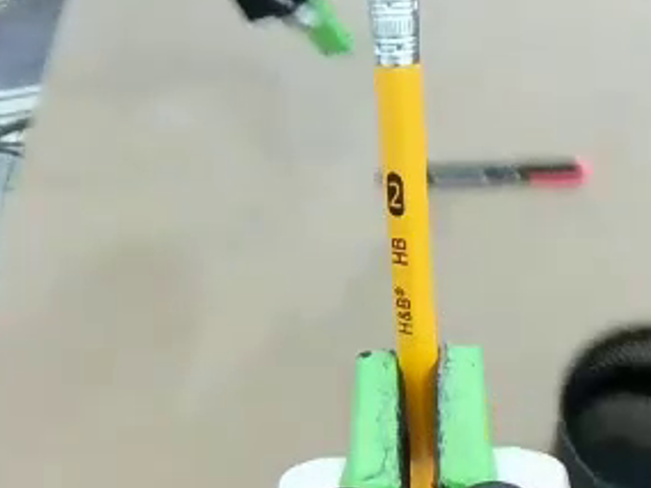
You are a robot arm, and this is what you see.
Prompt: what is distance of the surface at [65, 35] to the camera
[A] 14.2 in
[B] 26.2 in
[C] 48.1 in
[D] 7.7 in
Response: B

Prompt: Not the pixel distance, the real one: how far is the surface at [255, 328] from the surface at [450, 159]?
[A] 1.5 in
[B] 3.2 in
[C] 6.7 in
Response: C

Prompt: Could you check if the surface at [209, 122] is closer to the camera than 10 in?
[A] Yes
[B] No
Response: B

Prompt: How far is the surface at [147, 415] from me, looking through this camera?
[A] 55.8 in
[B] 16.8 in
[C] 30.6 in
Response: B

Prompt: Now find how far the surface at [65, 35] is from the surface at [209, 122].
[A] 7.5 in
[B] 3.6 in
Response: A

